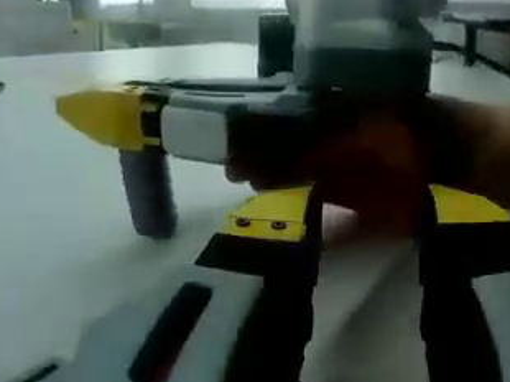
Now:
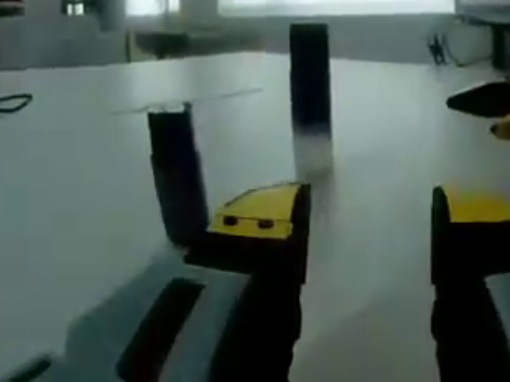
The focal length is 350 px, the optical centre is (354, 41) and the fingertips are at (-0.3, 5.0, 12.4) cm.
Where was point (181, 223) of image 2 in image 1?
[151, 215]
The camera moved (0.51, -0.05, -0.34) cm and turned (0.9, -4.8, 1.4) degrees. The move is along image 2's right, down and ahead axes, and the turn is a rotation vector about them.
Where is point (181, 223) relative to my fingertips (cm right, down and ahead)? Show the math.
Match in image 1: (151, 215)
Lens distortion: too large to triangulate
Depth ≈ 15.5 cm
Right of the camera ≈ -9.4 cm
Down from the camera ≈ 9.9 cm
Offset = (right, down, depth) - fingertips = (-9.4, 9.9, 15.5) - (-0.3, 5.0, 12.4) = (-9.1, 4.9, 3.1) cm
Would the fingertips close on that exact spot? no
